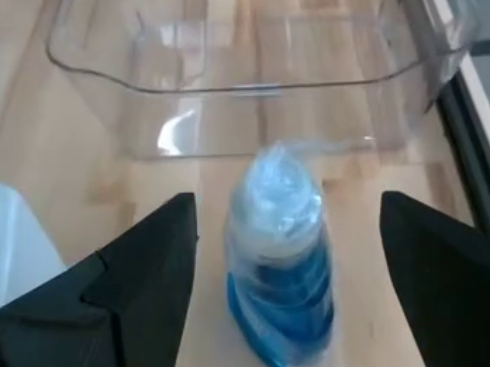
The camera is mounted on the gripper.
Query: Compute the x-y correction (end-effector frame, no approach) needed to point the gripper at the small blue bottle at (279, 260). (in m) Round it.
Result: 0.00 m left and 0.04 m down
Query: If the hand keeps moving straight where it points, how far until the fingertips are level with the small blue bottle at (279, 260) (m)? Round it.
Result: About 0.03 m
